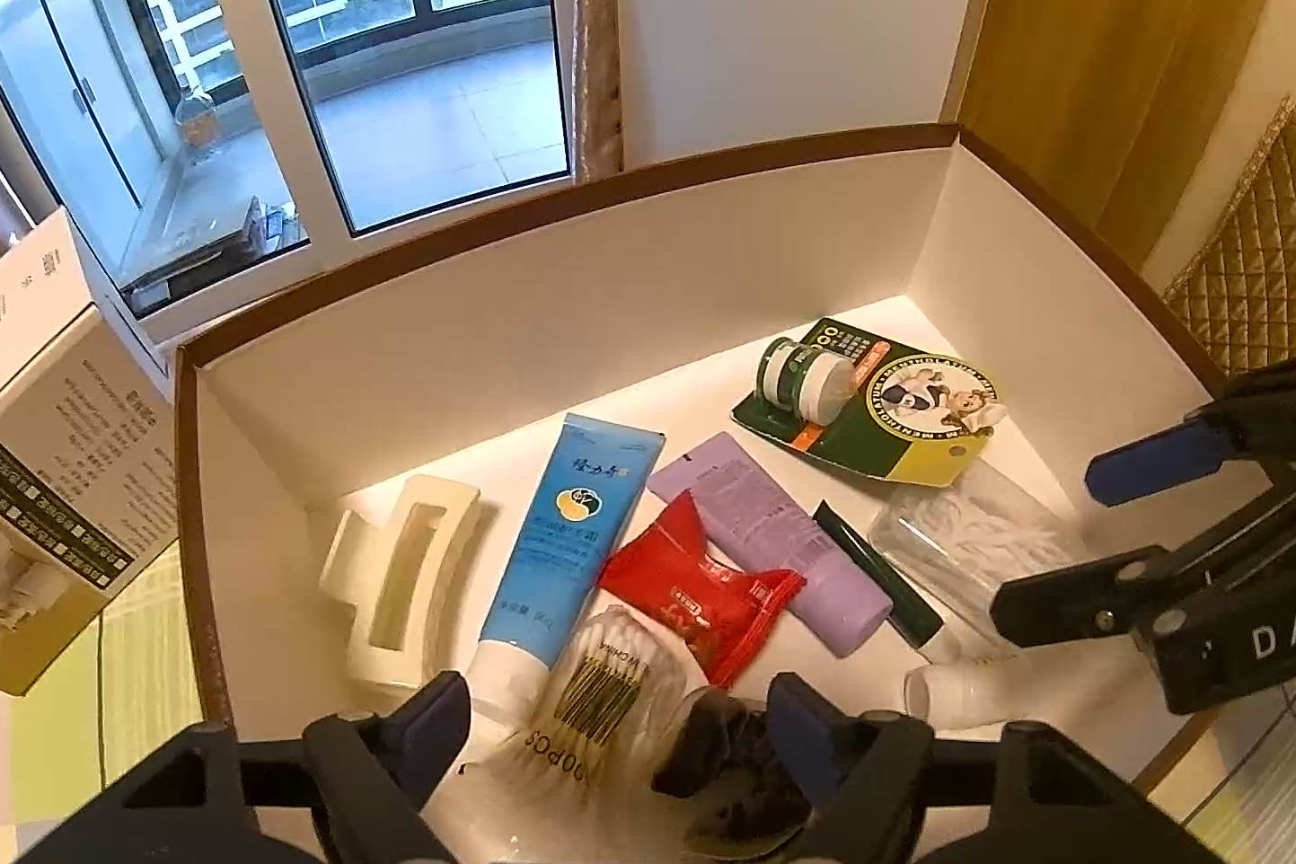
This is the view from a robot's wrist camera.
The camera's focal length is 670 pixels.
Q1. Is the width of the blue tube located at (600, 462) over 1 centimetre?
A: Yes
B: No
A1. A

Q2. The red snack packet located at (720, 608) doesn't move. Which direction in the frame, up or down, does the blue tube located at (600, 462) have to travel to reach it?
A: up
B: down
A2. B

